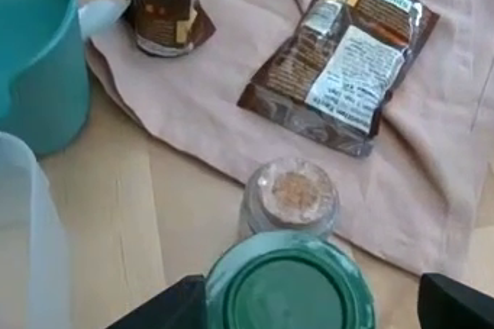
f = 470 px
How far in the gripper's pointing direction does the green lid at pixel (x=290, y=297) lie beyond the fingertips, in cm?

approximately 0.7 cm

